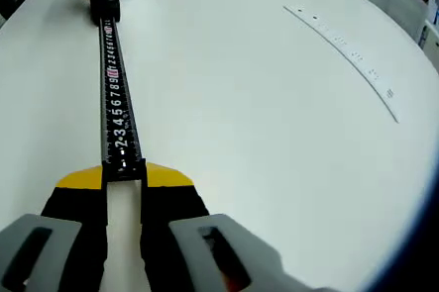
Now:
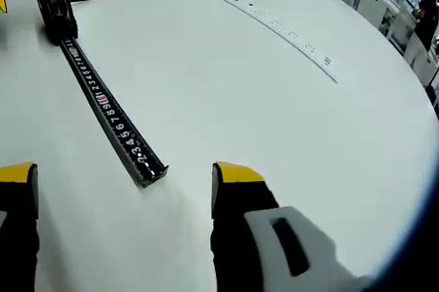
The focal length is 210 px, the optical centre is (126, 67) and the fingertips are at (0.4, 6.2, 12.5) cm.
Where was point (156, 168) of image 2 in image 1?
[132, 159]
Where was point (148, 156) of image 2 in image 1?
[129, 144]
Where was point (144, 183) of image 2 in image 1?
[110, 170]
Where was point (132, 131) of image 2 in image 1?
[127, 111]
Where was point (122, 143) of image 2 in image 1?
[108, 119]
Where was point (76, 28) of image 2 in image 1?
[119, 10]
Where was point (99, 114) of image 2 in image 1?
[102, 86]
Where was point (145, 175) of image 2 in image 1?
[113, 162]
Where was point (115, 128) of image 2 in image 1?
[110, 102]
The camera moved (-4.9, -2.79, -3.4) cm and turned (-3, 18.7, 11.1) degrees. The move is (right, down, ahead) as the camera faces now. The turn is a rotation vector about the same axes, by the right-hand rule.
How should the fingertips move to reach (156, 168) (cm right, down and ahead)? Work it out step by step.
Match in image 1: (132, 159)
Lens distortion: significant, but it mostly cancels in the depth
Corrected for the turn = (132, 159) rotated by (3, -18.7, -11.1) degrees = (80, 153)
Shift in x = 80 - 156 = -76 px
Pixels from centre = 80 - 126 = -46 px
Depth = (focal length * move right - pixels from centre * move ahead) / shift = (210 * (-4.9) - (-46) * (-3.4)) / (-76) = (-1029 - 156.4) / (-76) = -1185.4 / (-76) = 15.6 cm
Right of the camera ~ 2.5 cm
Down from the camera ~ 8.2 cm
From the fingertips = (right, down, depth) - fingertips = (2.5, 8.2, 15.6) - (0.4, 6.2, 12.5) = (2.1, 2.0, 3.1) cm
Would closing now pinch that exact spot? no
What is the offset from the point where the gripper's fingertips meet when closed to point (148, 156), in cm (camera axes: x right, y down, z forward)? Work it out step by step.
Match in image 1: (129, 144)
Lens distortion: small
Corrected for the turn = (129, 144) rotated by (3, -18.7, -11.1) degrees = (74, 139)
Shift in x = 74 - 148 = -74 px
Pixels from centre = 74 - 126 = -52 px
Depth = (focal length * move right - pixels from centre * move ahead) / shift = (210 * (-4.9) - (-52) * (-3.4)) / (-74) = (-1029 - 176.8) / (-74) = -1205.8 / (-74) = 16.3 cm
Right of the camera ~ 1.8 cm
Down from the camera ~ 7.5 cm
From the fingertips = (right, down, depth) - fingertips = (1.8, 7.5, 16.3) - (0.4, 6.2, 12.5) = (1.4, 1.3, 3.8) cm
Would closing now pinch that exact spot? no
